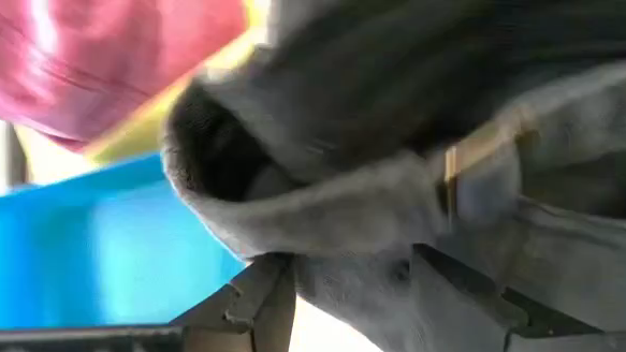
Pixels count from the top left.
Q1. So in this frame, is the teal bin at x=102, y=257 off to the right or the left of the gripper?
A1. left

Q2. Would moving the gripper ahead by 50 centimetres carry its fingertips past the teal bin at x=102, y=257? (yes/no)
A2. yes

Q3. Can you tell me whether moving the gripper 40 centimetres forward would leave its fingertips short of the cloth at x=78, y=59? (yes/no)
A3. no

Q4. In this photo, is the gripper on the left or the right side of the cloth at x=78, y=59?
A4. right

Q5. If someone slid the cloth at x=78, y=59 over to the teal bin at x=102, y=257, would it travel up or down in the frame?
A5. down

